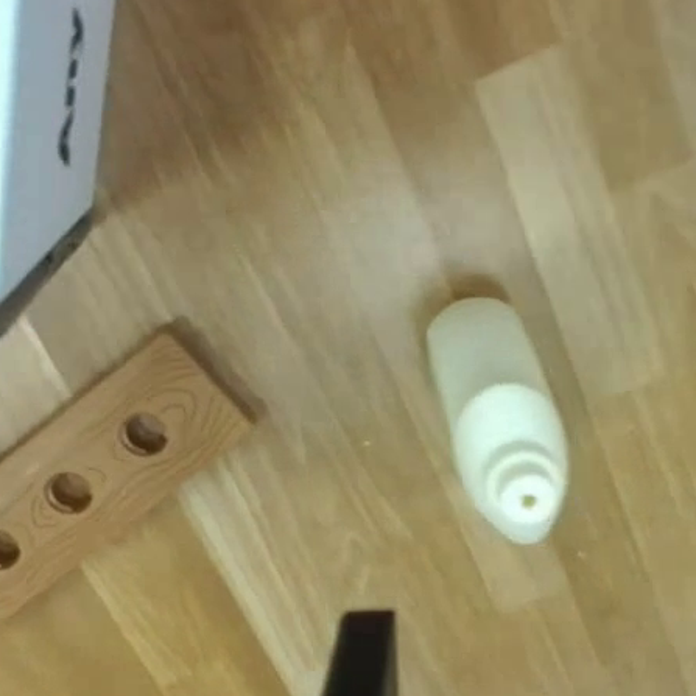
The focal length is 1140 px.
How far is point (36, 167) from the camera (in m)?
0.237
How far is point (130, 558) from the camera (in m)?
0.364
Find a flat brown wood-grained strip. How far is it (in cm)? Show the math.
Location: (109, 463)
Edge pixels: (28, 436), (114, 542)
Span in pixels = sqrt((114 - 28)^2 + (542 - 436)^2) = 136 px
Real span: about 4.1 cm
Depth = focal length * real span / span in pixels = 1140 * 4.1 / 136 = 34.4 cm
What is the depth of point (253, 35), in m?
0.302
